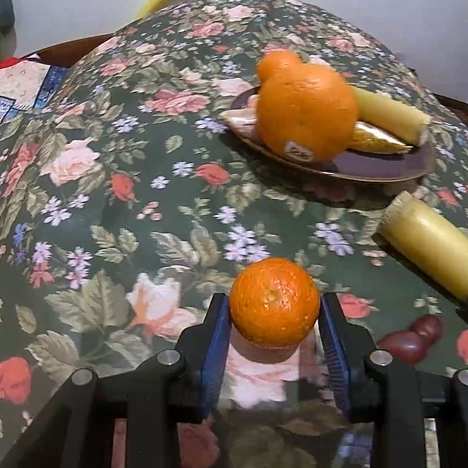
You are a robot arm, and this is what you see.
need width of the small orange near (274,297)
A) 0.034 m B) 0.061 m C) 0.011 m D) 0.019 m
A
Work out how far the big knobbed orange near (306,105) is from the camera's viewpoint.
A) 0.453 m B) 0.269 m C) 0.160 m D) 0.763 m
C
